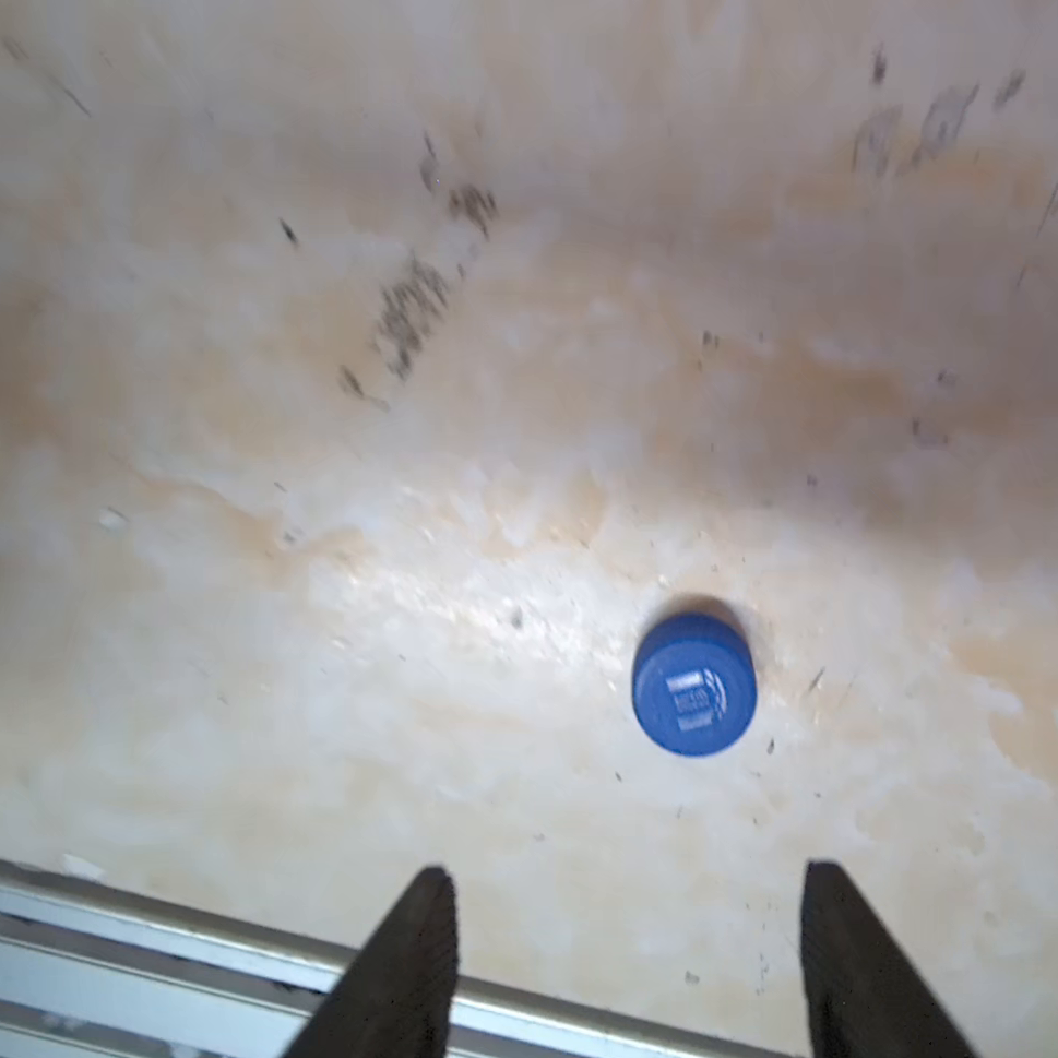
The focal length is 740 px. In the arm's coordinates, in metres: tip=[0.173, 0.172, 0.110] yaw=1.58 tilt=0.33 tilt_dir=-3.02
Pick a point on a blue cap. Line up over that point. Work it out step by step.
Blue cap: pixel (692, 700)
Spot straight below the gripper: (647, 671)
Error right in the image: about 0.011 m
Error up in the image: about -0.006 m
Image right, in the arm's axes = (cos(yaw), sin(yaw)) = (cos(1.58), sin(1.58)) = (-0.009, 1.000)
Image up, in the arm's axes = (-sin(yaw), cos(yaw)) = (-1.000, -0.009)
Move = error right * image right + error up * image up = 0.011 * (-0.009, 1.000) + (-0.006) * (-1.000, -0.009) = (0.006, 0.011) m
Goal = tip + move = (0.173, 0.172) + (0.006, 0.011) = (0.179, 0.183) m
Length of the move = sqrt(0.006^2 + 0.011^2) = 0.013 m
Lined up to begin with (within 0.02 m)? 0.013 < 0.02, so yes
